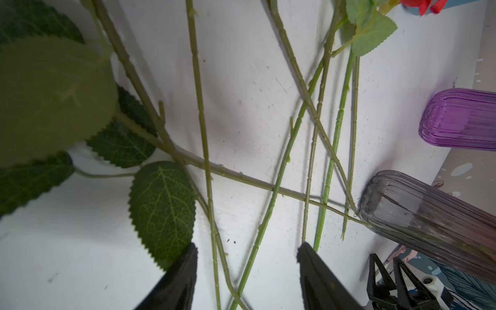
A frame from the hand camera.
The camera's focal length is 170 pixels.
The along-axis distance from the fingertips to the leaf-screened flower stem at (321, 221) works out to 4 inches.
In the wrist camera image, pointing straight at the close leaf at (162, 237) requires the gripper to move up.
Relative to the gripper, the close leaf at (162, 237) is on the left.
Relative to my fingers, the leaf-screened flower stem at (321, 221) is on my right.
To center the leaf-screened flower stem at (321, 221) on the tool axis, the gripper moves 4 inches to the right and 4 inches down.
